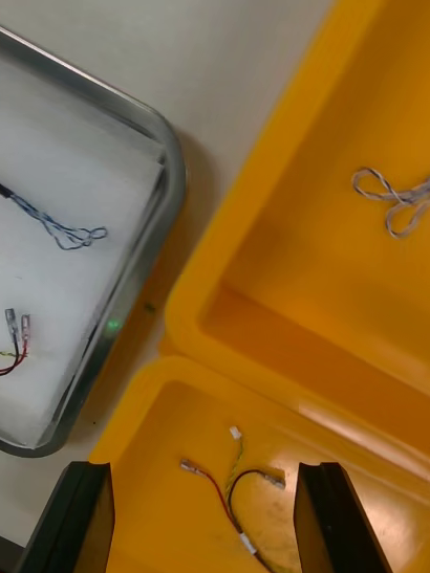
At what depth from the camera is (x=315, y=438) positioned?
0.223 metres

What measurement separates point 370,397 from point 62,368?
8.08 inches

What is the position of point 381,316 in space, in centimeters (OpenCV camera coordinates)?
(10.4, 1.9, 26.2)

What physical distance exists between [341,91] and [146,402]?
198 millimetres

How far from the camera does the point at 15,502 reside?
36.3 centimetres

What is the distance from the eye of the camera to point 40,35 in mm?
224

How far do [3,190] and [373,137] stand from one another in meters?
0.222

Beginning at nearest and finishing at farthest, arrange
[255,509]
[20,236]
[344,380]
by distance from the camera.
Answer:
[344,380] → [20,236] → [255,509]

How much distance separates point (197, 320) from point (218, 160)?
97mm

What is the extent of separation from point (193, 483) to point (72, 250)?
0.661 ft

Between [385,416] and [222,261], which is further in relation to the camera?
[385,416]

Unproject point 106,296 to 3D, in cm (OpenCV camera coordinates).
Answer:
(-7.2, 0.7, 27.3)

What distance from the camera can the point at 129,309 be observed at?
24.4 cm

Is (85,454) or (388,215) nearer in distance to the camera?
(388,215)

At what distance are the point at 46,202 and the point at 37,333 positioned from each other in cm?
9.3

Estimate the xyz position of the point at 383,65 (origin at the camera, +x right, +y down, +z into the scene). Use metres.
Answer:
(0.088, -0.116, 0.213)

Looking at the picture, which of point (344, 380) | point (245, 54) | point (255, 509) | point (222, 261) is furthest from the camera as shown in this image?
point (255, 509)

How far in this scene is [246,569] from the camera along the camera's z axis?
0.353 metres

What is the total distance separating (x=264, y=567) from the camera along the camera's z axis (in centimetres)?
35.0

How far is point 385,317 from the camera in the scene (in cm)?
26.2

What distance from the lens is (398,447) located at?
22.0 cm

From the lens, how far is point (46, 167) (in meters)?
0.246

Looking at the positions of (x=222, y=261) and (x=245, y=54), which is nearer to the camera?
(x=222, y=261)
